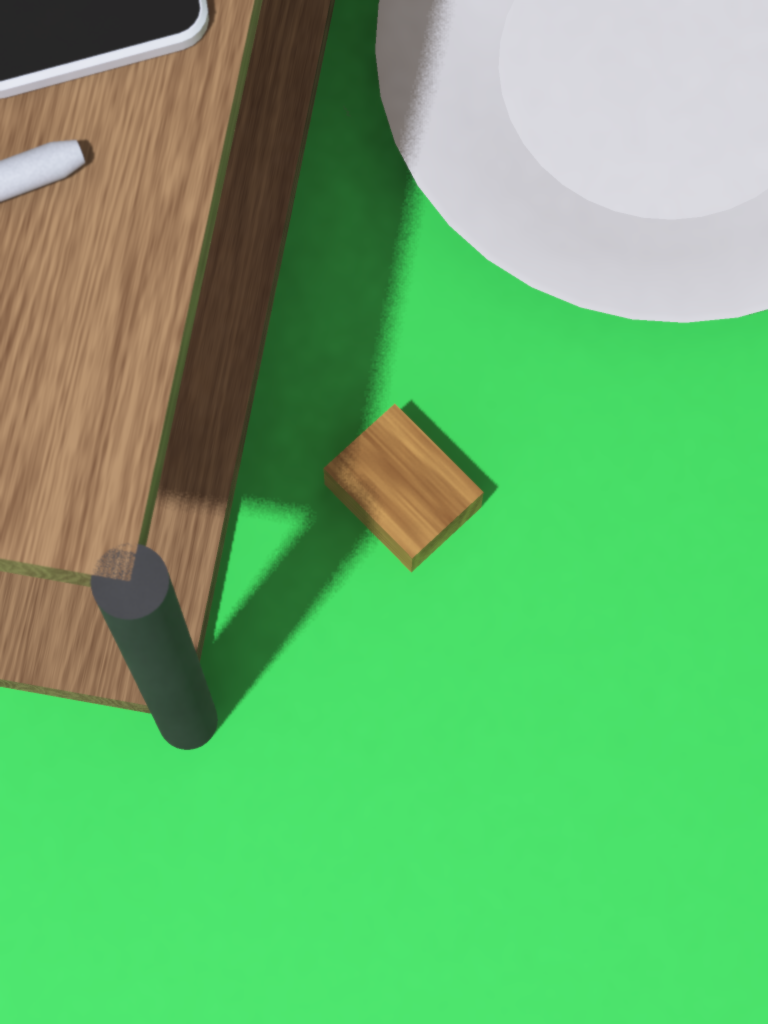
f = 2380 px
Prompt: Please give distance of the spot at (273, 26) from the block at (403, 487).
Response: My estimate is 7.6 inches.

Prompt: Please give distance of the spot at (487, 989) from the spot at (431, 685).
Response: My estimate is 4.3 inches.

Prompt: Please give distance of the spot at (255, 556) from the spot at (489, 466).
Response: My estimate is 3.7 inches.

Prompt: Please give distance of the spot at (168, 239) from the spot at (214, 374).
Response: My estimate is 7.8 inches.

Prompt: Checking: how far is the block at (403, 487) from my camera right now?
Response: It's about 33.9 inches away.

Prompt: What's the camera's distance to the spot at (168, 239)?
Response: Around 26.8 inches.

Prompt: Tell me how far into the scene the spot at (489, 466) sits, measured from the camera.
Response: The camera is 34.8 inches from the spot at (489, 466).

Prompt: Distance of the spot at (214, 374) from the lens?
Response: Maybe 34.5 inches.

